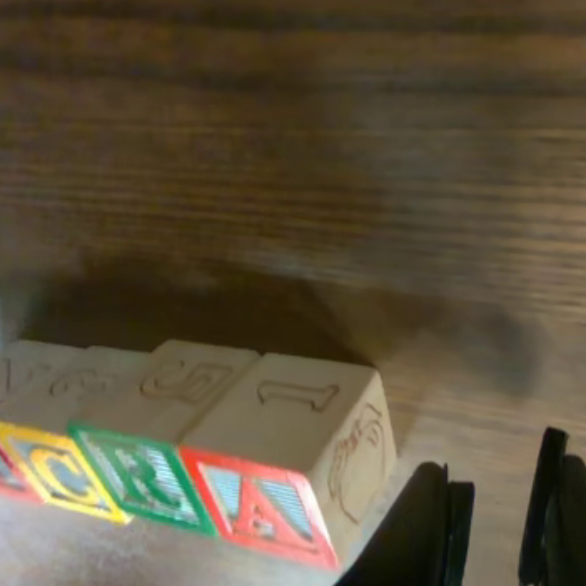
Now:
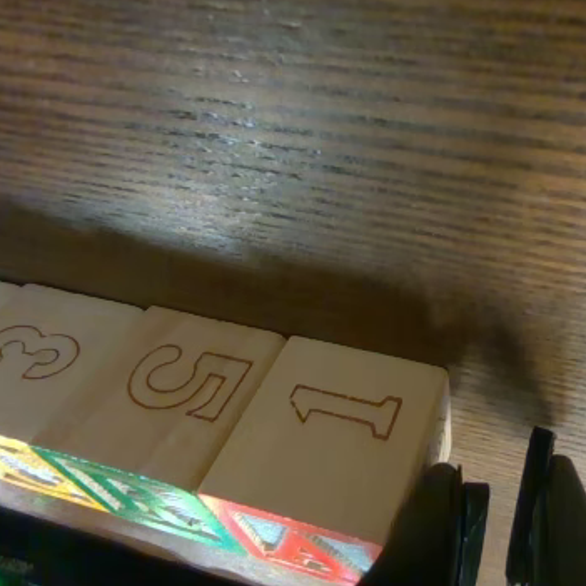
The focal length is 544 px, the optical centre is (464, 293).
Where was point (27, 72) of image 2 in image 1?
[99, 188]
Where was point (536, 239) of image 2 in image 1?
[394, 273]
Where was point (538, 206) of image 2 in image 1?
[389, 249]
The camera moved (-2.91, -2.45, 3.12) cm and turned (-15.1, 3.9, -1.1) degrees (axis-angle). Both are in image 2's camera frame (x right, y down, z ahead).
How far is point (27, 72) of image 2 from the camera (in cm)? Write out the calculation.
Match in image 1: (99, 188)
Lens distortion: too large to triangulate
Depth by eye ≈ 7.1 cm
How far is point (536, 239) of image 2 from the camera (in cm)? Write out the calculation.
Match in image 1: (394, 273)
Lens distortion: small
Corrected for the turn = (394, 273) rotated by (15.1, -3.9, 1.1) degrees = (353, 122)
Shift in x = 353 - 536 = -183 px
Pixels from centre = 353 - 464 = -111 px
Depth = (focal length · move right - pixels from centre · move ahead) / shift = (544 · (-2.91) - (-111) · 3.12) / (-183) = (-1583.04 - (-346.32)) / (-183) = -1236.72 / (-183) = 6.8 cm
